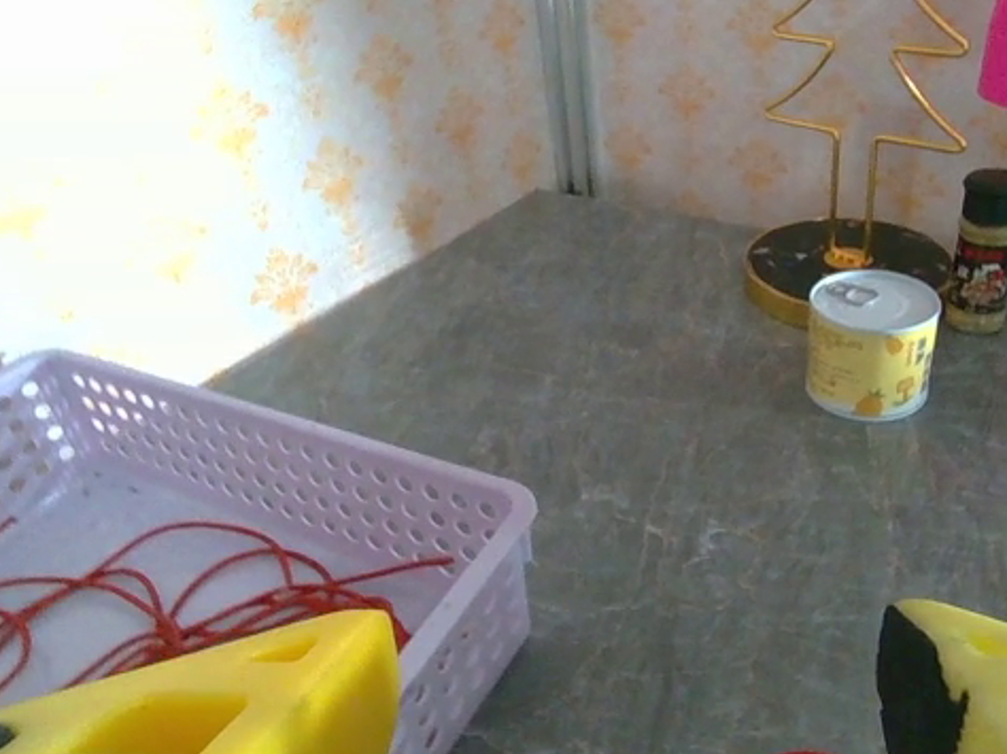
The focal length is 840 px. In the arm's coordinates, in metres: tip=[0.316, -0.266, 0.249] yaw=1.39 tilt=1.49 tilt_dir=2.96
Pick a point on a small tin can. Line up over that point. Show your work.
Small tin can: at (874, 317)
Where the gripper would land: below the image
Gap right in the image ≈ 0.127 m
Gap up in the image ≈ 0.357 m
Image right, in the arm's axes = (cos(yaw), sin(yaw)) = (cos(1.39), sin(1.39)) = (0.180, 0.984)
Image up, in the arm's axes = (-sin(yaw), cos(yaw)) = (-0.984, 0.180)
Move = gap right * image right + gap up * image up = 0.127 * (0.180, 0.984) + 0.357 * (-0.984, 0.180) = (-0.328, 0.189) m
New position = tip + move = (0.316, -0.266) + (-0.328, 0.189) = (-0.012, -0.077) m
Length of the move = sqrt((-0.328)^2 + 0.189^2) = 0.379 m
Lined up to begin with (within 0.02 m)? 0.379 >= 0.02, so no
